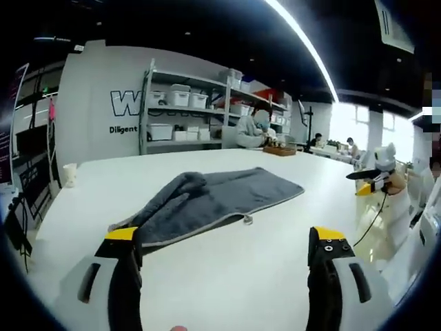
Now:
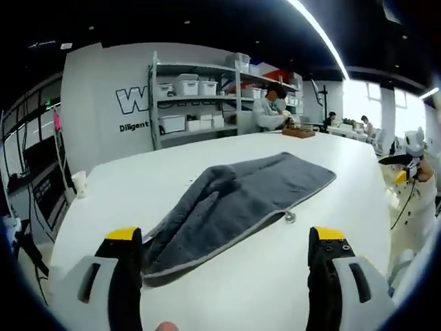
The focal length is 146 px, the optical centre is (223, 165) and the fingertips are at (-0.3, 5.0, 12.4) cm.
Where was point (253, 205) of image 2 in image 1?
[216, 207]
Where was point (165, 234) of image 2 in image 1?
[139, 219]
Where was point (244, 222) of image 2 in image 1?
[206, 219]
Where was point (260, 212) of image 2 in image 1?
[221, 213]
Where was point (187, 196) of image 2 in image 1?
[161, 193]
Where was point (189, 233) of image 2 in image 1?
[158, 221]
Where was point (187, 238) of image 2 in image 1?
[156, 224]
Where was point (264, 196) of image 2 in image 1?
[228, 202]
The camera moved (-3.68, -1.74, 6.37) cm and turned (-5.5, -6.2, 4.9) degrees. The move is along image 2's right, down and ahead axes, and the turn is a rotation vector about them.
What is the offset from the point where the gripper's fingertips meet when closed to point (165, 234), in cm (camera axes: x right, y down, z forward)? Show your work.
In image 1: (139, 219)
Lens distortion: too large to triangulate
Depth ≈ 21.2 cm
Right of the camera ≈ -9.8 cm
Down from the camera ≈ 11.6 cm
From the fingertips = (right, down, depth) − fingertips = (-9.8, 11.6, 21.2) − (-0.3, 5.0, 12.4) = (-9.5, 6.6, 8.8) cm
If I closed now, would that point be between the fingertips? no
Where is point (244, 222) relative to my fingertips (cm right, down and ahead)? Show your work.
In image 1: (206, 219)
Lens distortion: too large to triangulate
Depth ≈ 27.5 cm
Right of the camera ≈ 4.3 cm
Down from the camera ≈ 11.3 cm
From the fingertips = (right, down, depth) − fingertips = (4.3, 11.3, 27.5) − (-0.3, 5.0, 12.4) = (4.6, 6.3, 15.1) cm
If I closed now, would that point be between the fingertips? no
